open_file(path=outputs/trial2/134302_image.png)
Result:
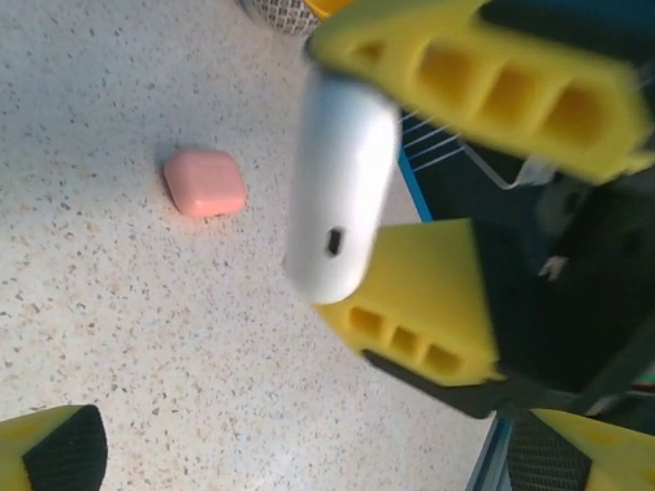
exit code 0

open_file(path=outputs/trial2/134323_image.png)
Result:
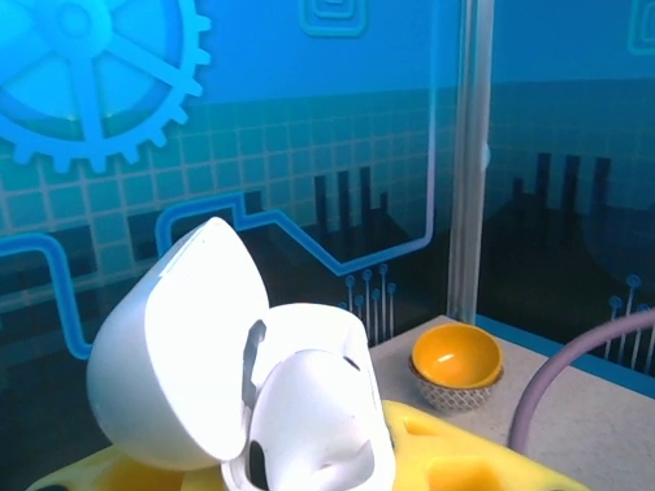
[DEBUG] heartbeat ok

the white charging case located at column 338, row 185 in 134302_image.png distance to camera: 105 mm.
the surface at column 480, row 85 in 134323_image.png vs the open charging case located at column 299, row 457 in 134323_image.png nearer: The open charging case located at column 299, row 457 in 134323_image.png.
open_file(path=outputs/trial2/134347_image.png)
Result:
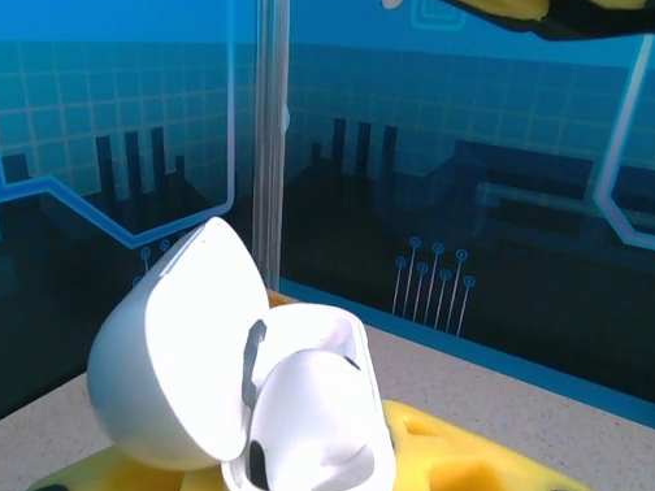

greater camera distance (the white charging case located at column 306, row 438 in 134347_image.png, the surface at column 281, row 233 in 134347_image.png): The surface at column 281, row 233 in 134347_image.png.
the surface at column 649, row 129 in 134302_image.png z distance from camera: 85 mm.
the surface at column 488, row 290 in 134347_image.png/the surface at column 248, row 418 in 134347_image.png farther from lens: The surface at column 488, row 290 in 134347_image.png.
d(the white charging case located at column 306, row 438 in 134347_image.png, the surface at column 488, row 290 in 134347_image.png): 743 mm.
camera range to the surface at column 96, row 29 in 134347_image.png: 553 mm.
